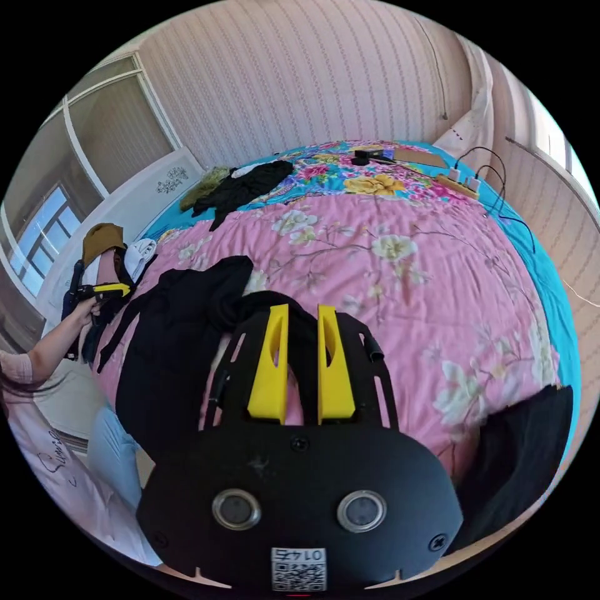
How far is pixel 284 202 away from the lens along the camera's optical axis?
0.85 m

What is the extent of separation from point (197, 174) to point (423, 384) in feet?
11.02

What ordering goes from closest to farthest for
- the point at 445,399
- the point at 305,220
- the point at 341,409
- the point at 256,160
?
the point at 341,409 < the point at 445,399 < the point at 305,220 < the point at 256,160

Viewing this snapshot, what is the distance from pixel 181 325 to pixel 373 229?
0.75 metres

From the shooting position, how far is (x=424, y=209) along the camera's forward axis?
1.911 ft

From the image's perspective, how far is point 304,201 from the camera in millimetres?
776

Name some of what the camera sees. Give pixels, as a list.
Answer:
- power strip (457, 185)

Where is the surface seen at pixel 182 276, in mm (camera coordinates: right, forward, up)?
(-552, 713, 143)

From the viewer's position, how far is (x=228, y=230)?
31.16 inches

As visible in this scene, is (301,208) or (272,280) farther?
(301,208)

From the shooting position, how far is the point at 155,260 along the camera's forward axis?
940 mm

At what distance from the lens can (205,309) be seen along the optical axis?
1.770ft

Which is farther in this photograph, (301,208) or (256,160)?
(256,160)

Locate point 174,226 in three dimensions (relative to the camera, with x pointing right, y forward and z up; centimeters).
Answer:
(-113.3, 125.1, 72.4)

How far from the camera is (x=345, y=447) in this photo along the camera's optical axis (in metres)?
0.04

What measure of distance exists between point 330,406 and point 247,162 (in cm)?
295.6

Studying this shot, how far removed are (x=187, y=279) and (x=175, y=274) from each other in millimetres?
114

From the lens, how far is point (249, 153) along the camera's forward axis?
186.6 centimetres
